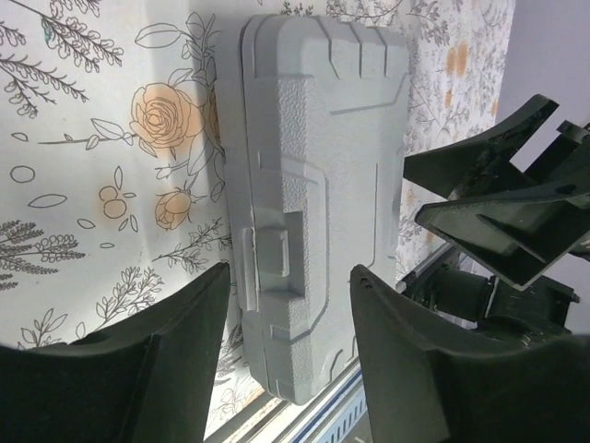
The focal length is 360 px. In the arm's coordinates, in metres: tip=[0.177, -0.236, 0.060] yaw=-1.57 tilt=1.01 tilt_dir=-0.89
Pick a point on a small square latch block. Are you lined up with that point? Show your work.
Small square latch block: pixel (268, 255)
Where the gripper would land if it went straight down: (209, 243)
Gap right in the image ≈ 0.013 m
Gap up in the image ≈ -0.002 m
Image right, in the arm's axes = (cos(yaw), sin(yaw)) = (cos(-1.57), sin(-1.57)) = (0.001, -1.000)
Image up, in the arm's axes = (-sin(yaw), cos(yaw)) = (1.000, 0.001)
Move = gap right * image right + gap up * image up = 0.013 * (0.001, -1.000) + (-0.002) * (1.000, 0.001) = (-0.002, -0.013) m
Goal = tip + move = (0.177, -0.236) + (-0.002, -0.013) = (0.175, -0.249) m
Distance to move = sqrt((-0.002)^2 + (-0.013)^2) = 0.013 m
Lined up (within 0.02 m)? 0.013 < 0.02, so yes
